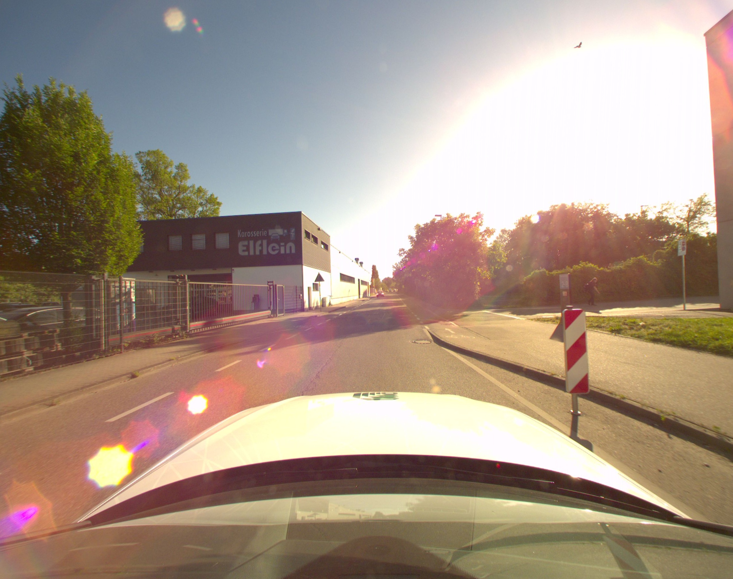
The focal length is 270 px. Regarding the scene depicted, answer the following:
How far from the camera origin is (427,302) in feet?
104

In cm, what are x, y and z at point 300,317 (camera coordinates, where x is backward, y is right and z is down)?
(-1817, -473, 191)

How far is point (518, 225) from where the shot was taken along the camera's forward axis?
7700 centimetres

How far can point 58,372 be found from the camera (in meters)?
5.71

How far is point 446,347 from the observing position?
7.58 metres

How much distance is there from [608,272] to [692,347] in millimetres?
18063

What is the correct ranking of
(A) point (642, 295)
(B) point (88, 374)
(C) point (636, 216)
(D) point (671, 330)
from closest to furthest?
(B) point (88, 374) < (D) point (671, 330) < (A) point (642, 295) < (C) point (636, 216)

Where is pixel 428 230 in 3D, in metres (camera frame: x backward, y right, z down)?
(-24.54, 5.09, -5.09)

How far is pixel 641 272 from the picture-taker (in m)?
20.4

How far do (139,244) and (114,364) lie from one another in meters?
3.82

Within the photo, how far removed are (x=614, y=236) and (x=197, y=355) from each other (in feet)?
177

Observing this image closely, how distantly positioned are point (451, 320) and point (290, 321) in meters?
9.10

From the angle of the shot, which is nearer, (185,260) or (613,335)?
(613,335)

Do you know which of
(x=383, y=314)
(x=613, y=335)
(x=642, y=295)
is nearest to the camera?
(x=613, y=335)

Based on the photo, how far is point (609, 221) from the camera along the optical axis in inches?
1749

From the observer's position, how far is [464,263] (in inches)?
872

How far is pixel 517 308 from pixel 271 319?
16.4m

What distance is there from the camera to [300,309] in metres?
22.6

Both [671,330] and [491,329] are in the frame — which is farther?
[491,329]

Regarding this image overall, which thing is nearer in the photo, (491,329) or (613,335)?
(613,335)

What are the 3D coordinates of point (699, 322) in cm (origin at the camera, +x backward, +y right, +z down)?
(-720, 861, 91)

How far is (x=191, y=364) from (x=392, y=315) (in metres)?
12.1

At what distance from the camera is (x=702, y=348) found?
570cm
